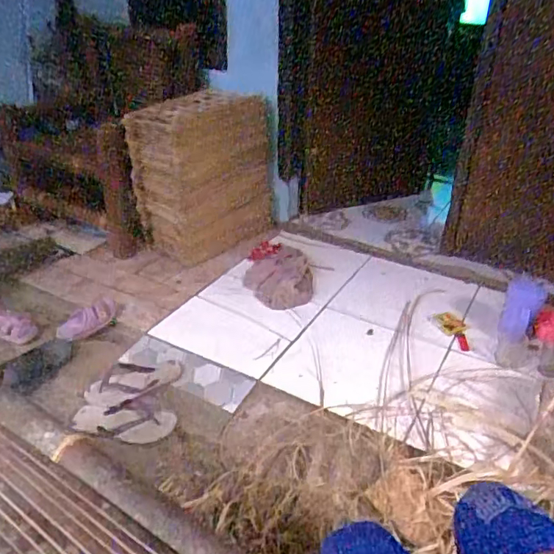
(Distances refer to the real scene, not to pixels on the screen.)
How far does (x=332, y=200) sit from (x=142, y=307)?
0.89 metres

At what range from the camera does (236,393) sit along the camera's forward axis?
1386mm

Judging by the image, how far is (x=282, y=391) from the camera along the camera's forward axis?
1.38 meters

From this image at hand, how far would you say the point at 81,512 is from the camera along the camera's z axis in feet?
2.47

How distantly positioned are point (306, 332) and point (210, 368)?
0.29 metres

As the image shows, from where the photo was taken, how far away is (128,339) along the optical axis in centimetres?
158.7

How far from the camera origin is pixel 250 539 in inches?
41.10

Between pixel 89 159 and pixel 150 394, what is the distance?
0.90 m

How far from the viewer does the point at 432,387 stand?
1.35 m

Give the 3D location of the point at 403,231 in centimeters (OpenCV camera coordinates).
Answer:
(52.0, -18.7, 216.7)

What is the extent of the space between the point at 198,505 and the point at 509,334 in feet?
3.21

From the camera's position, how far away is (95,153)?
1799mm

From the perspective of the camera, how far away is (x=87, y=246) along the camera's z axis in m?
1.98

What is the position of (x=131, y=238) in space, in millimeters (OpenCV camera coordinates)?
(-546, -144, 1963)

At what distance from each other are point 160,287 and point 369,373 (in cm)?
77.1

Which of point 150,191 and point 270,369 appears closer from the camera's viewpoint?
point 270,369

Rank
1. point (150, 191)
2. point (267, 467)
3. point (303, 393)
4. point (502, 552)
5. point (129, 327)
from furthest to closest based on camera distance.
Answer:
1. point (150, 191)
2. point (129, 327)
3. point (303, 393)
4. point (267, 467)
5. point (502, 552)

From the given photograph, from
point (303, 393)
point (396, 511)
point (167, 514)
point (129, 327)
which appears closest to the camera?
point (167, 514)

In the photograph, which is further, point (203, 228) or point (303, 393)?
point (203, 228)

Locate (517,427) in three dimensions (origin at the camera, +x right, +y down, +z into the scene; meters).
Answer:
(0.560, 0.351, 1.221)

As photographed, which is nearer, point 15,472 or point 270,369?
point 15,472

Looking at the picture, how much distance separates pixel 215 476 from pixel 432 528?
1.570 feet

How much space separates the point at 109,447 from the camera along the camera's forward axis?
1.23 metres
